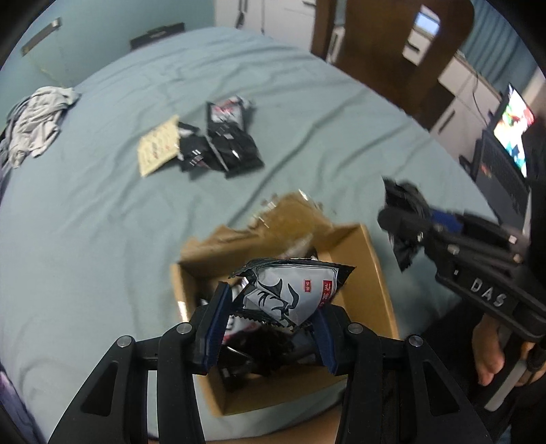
How far is the spot at (127, 222) from me, looking through this camera in cm?
Answer: Around 23.2 cm.
Let me know whether the spot at (195, 147) is farther from the camera than 10 cm.
Answer: Yep.
Which one is more distant from the lens: the spot at (312, 112) or the spot at (269, 266)?
Answer: The spot at (312, 112).
Where along the depth axis is the spot at (353, 279), counting from the camera in cm?
Answer: Around 21.3 cm.
